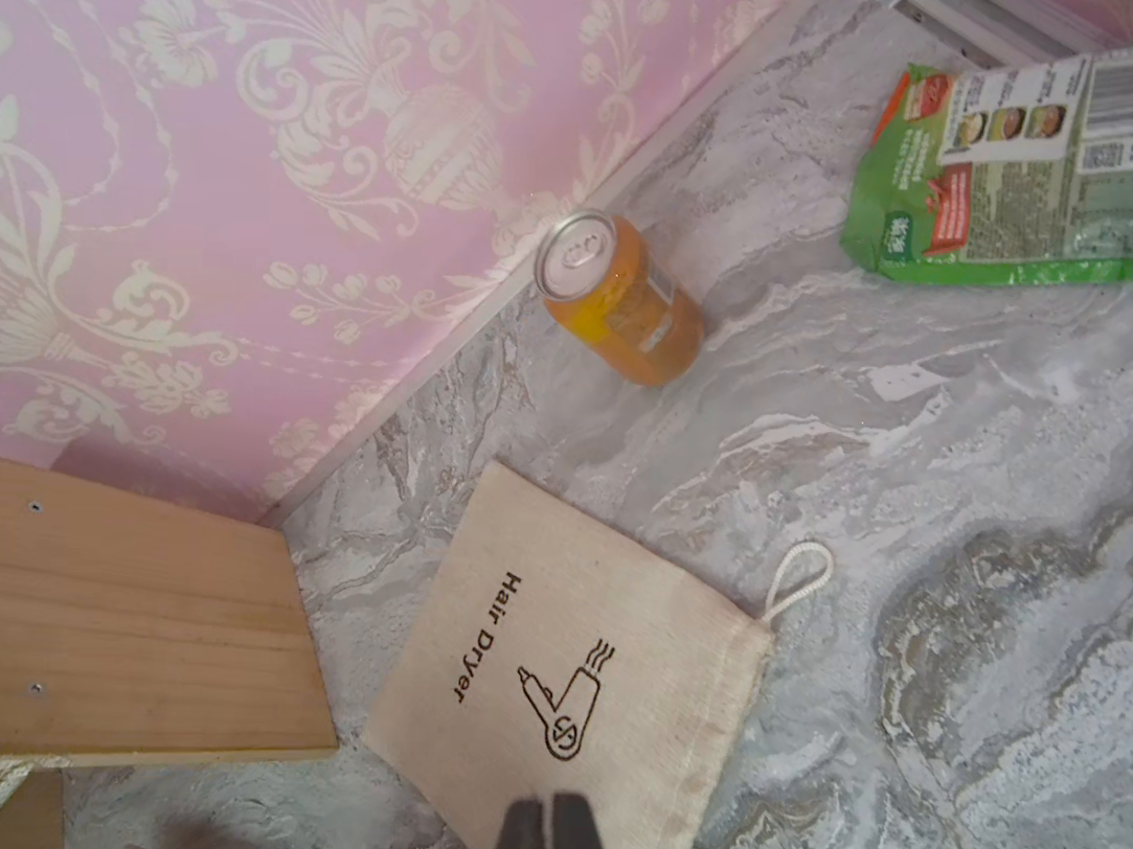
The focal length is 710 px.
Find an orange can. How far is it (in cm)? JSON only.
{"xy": [610, 290], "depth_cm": 37.7}
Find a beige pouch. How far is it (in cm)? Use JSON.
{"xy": [582, 665], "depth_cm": 44.1}
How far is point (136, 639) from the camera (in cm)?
46.7
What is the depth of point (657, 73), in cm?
52.5
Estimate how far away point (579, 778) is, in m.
0.42
